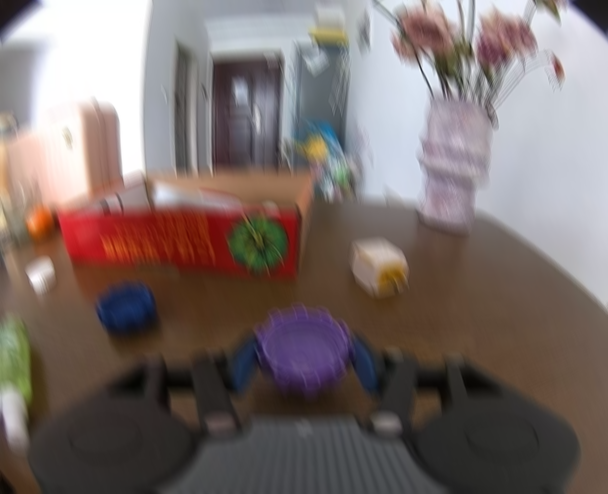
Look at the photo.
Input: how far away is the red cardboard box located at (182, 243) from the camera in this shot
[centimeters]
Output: 26.6cm.
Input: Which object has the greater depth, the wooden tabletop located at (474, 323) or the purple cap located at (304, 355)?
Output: The wooden tabletop.
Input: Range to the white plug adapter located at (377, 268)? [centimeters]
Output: 25.1cm.
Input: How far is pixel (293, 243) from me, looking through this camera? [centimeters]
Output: 25.8cm.
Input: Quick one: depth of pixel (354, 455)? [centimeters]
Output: 4.6cm.
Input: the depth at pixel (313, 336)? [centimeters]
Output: 14.6cm.
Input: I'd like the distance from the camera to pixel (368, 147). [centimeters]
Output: 177.9cm.
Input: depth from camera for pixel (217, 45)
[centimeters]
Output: 327.9cm.
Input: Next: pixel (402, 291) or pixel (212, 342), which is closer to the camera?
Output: Pixel (212, 342).
